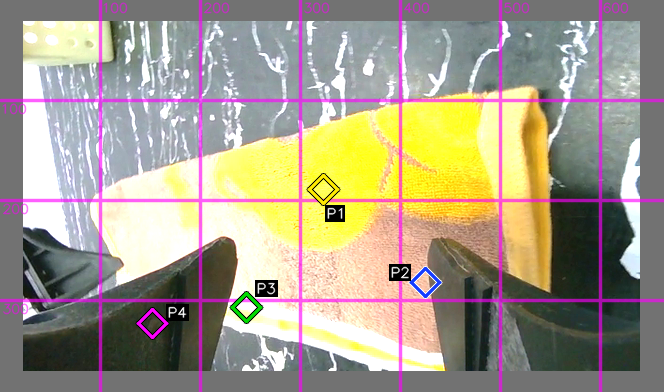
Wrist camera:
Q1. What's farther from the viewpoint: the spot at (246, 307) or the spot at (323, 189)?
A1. spot at (246, 307)

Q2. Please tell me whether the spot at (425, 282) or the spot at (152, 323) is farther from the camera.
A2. spot at (425, 282)

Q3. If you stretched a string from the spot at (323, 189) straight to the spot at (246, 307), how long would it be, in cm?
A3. 13.9

